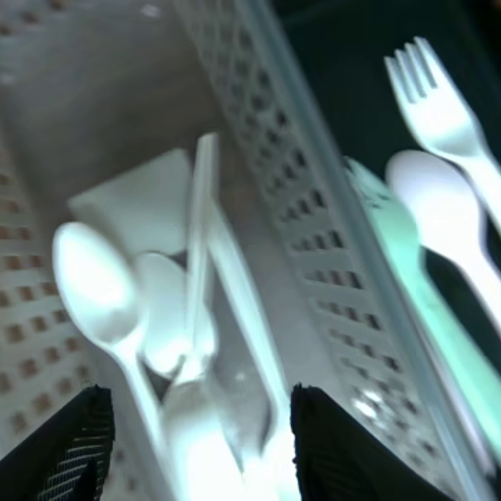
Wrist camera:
Which way is the spoon at x=433, y=188 from the gripper, left or right? -> From what I can see, right.
the fork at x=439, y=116 less than 0.1 metres from the end effector fingertips -> No.
how far forward must the claw go to be level with the spoon at x=433, y=188
A rough figure will do. -> Roughly 0.12 metres ahead of the tips.
vertical gripper-frame offset to the spoon at x=433, y=188? A rough figure will do. -> Shift 0.01 metres up to line up.
